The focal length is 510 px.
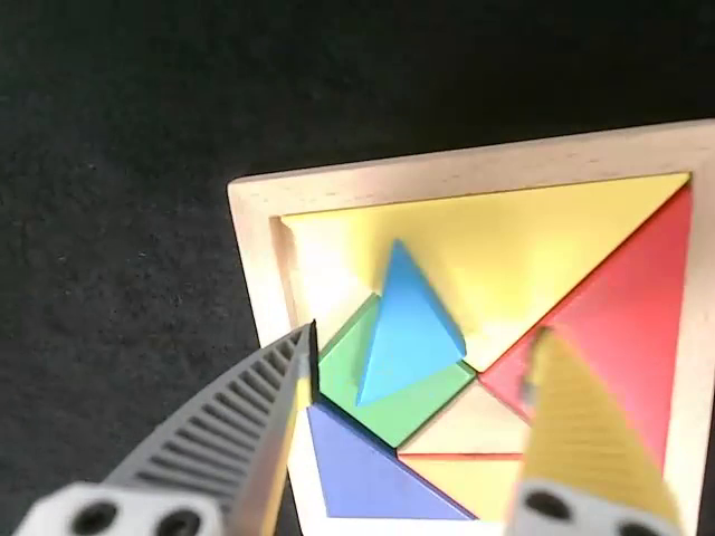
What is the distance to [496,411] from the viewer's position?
0.143 m

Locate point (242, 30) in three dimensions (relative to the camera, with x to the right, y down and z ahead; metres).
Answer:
(-0.024, -0.056, 0.122)

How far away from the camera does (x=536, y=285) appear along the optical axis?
13.0 centimetres

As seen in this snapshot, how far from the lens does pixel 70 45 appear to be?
0.130 metres

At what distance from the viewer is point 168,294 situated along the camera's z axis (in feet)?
0.494

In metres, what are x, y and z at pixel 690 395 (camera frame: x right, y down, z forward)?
(0.090, 0.035, 0.132)

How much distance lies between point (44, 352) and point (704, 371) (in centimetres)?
19.5

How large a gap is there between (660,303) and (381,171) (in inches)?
2.99

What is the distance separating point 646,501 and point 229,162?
0.373 ft

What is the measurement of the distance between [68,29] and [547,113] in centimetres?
12.0

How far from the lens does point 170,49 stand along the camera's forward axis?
0.417ft

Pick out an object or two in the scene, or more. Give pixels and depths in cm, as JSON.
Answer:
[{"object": "large yellow triangle", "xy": [525, 241], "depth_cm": 12.6}, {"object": "light blue triangle", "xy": [408, 325], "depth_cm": 13.5}, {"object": "dark blue triangle", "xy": [363, 475], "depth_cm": 15.9}, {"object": "green square", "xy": [391, 396], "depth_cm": 14.7}, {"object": "large red triangle", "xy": [626, 313], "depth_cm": 12.8}, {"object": "square wooden tray", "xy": [256, 258], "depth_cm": 13.9}]

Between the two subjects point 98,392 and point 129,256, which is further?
point 98,392

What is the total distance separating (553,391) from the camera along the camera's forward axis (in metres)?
0.101

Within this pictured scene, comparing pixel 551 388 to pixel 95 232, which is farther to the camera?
pixel 95 232

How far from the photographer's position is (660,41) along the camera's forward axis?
0.111 meters

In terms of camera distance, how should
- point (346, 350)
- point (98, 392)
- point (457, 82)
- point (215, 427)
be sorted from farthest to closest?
point (98, 392)
point (346, 350)
point (457, 82)
point (215, 427)

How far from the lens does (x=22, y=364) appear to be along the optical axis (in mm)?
173
